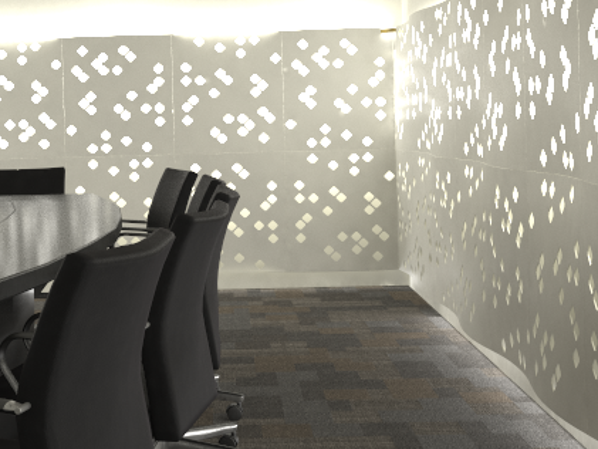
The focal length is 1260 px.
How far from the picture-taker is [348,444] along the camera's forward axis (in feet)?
12.1

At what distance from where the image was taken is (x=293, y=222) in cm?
685

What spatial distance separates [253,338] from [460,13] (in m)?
1.65

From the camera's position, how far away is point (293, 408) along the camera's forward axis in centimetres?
412

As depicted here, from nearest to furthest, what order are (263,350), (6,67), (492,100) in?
(492,100) < (263,350) < (6,67)

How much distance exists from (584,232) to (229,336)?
2.48 meters

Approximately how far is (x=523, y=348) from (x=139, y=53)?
131 inches

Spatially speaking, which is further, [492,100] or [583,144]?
[492,100]

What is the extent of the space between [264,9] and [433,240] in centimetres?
190

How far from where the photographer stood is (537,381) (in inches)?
150

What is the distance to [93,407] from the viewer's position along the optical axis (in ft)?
6.18

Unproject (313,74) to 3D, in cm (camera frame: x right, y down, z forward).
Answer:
(8, -81, 679)

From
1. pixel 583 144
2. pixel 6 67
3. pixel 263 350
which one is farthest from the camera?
pixel 6 67

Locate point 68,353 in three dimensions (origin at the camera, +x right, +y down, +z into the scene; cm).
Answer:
(-33, 18, 178)

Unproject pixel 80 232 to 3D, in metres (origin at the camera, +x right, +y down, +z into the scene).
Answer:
(-0.56, 0.02, 3.22)

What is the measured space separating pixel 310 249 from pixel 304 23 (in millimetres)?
1238

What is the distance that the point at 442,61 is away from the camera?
5.70 meters

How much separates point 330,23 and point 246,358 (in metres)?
2.57

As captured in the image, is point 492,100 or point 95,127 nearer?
point 492,100

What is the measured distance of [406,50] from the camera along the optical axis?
6363 millimetres

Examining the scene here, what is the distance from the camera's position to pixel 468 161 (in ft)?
16.1

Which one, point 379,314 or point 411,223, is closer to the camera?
point 379,314

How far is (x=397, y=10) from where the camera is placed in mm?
6932
